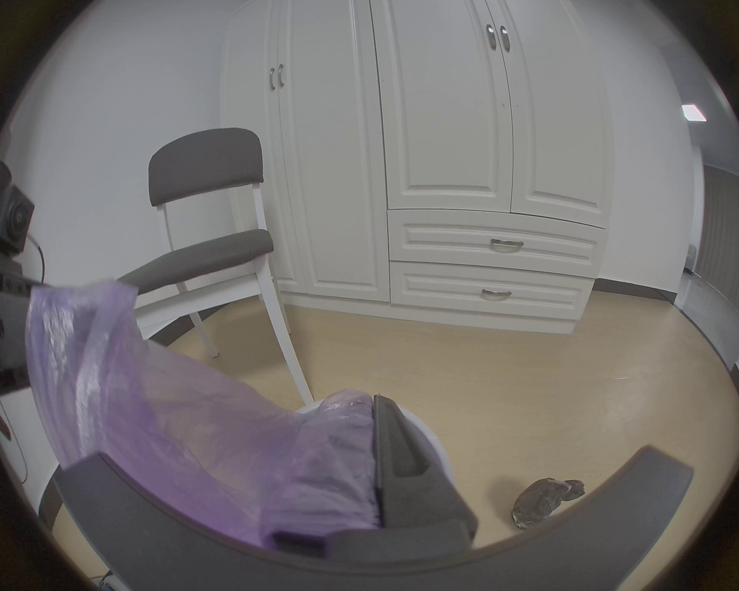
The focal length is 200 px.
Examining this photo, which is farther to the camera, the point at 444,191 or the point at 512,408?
the point at 444,191

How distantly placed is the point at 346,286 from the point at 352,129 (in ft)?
1.957

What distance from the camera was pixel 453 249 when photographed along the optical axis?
0.625 meters

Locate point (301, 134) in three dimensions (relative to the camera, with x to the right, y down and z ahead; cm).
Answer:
(-25.3, -59.7, 58.6)

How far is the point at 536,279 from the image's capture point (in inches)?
22.35

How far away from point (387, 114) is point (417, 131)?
4.54 inches

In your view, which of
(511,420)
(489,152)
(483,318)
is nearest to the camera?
(511,420)

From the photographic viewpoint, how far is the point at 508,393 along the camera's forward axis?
1.515 ft

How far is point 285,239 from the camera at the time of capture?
0.825m

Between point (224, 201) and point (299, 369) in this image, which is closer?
point (299, 369)

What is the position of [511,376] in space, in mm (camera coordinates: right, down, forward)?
(436, 246, 510)

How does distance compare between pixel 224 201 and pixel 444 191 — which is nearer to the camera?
pixel 444 191

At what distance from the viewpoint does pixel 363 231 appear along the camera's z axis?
70.4 cm

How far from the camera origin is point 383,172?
0.584 m

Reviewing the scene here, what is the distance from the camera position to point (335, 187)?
2.148 feet

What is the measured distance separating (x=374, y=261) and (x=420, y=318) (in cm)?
30.1

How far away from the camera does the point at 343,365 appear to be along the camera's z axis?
2.077ft

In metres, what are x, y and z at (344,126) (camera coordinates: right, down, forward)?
(-0.084, -0.567, 0.539)

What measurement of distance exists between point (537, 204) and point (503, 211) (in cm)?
11.8

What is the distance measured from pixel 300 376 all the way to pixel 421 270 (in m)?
0.521

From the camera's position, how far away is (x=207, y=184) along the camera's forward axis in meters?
0.452

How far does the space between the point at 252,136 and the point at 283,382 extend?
31.19 inches

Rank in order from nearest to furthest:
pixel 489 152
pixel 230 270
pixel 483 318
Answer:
pixel 230 270 → pixel 489 152 → pixel 483 318
